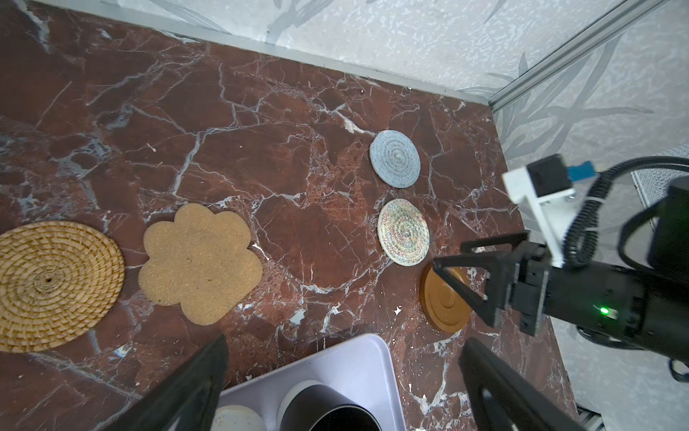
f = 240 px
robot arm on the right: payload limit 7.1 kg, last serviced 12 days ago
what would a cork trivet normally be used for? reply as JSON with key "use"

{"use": "protecting a table from hot pots and dishes"}

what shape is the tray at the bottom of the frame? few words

rectangular with rounded corners

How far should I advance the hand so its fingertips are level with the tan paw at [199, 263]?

6.3in.

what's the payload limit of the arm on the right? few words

7.1 kg

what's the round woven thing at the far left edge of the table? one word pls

Placemat

